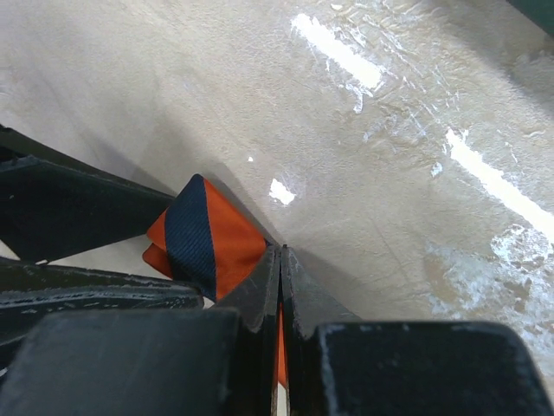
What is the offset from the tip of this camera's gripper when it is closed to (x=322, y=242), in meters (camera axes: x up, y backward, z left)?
(0.005, -0.004, -0.019)

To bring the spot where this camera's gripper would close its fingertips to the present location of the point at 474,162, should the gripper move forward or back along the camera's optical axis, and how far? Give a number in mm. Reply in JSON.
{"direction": "back", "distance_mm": 21}

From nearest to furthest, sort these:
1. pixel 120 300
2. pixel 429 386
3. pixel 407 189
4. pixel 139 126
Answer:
pixel 429 386 < pixel 120 300 < pixel 407 189 < pixel 139 126

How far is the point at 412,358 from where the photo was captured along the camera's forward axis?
0.102 ft

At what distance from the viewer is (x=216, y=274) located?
0.143m

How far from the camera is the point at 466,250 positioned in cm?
13.4

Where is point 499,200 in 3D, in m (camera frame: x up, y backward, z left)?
(0.005, -0.128, -0.081)

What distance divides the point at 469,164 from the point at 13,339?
0.165m

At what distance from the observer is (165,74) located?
0.165 m

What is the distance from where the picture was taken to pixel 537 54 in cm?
11.7

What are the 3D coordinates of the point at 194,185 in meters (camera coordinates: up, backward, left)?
(0.013, -0.153, 0.040)

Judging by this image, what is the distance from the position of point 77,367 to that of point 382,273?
0.132m

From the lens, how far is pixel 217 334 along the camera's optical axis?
3.3 centimetres

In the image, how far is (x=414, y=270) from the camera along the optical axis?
142mm

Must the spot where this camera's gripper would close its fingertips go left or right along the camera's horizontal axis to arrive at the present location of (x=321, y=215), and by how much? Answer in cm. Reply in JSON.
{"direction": "right", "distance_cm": 1.8}

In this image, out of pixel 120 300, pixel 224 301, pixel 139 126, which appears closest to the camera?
pixel 224 301

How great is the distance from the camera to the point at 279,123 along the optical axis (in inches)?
5.93

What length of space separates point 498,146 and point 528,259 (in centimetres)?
4.5

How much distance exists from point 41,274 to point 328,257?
106 mm

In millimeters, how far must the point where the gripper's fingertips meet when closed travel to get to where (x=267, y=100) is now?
68

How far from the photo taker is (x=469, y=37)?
0.401 ft

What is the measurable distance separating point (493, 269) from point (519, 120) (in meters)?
0.057

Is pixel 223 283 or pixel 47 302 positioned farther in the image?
pixel 223 283

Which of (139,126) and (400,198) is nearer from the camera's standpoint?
(400,198)

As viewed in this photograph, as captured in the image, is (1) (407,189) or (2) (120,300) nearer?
(2) (120,300)

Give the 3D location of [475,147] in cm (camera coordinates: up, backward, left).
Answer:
(2.5, -12.7, -7.2)

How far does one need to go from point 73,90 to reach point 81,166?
70 millimetres
